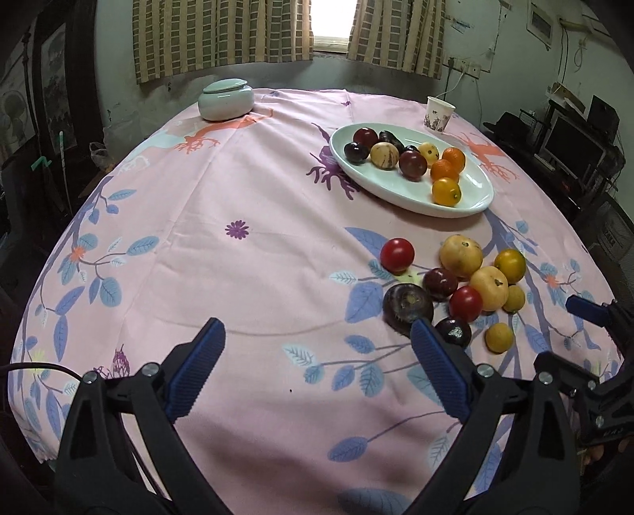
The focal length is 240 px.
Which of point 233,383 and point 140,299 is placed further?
point 140,299

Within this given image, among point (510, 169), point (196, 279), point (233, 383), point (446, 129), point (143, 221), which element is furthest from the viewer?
point (446, 129)

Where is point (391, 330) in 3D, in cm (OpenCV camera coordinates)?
(5.7, 6.0, 17.4)

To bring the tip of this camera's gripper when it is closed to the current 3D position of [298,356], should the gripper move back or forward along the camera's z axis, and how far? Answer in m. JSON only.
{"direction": "forward", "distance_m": 0.030}

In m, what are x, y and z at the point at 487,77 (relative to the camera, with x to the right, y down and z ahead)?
(0.984, -1.001, 0.858)

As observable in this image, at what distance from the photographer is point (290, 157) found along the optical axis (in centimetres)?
34.1

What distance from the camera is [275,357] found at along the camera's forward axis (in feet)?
0.518

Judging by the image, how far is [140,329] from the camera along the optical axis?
0.504ft

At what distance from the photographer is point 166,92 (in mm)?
910

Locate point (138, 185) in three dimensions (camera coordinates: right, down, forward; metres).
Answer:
(-0.266, -0.098, 0.283)

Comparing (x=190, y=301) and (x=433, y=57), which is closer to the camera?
(x=190, y=301)

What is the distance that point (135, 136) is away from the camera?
770mm

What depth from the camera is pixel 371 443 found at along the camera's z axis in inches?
4.53

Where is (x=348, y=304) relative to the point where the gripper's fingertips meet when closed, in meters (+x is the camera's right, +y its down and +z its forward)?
(0.026, 0.007, 0.058)

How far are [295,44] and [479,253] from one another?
110.7cm

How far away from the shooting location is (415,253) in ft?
0.761

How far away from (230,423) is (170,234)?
19.5 centimetres

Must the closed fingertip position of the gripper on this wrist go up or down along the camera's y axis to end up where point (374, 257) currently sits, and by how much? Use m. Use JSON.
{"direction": "up", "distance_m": 0.029}

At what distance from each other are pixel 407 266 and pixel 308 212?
118mm

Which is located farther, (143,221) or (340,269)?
(143,221)

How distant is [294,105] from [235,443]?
63.3cm

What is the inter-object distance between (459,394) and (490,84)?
162.7cm

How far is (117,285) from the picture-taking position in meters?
0.176

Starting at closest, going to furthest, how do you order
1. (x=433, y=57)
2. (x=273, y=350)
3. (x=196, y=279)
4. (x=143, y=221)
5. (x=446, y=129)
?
(x=273, y=350), (x=196, y=279), (x=143, y=221), (x=446, y=129), (x=433, y=57)

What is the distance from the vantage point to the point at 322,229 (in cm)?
24.5

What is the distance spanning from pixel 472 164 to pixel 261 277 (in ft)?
1.255

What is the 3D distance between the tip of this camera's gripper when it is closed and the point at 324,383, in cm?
5.8
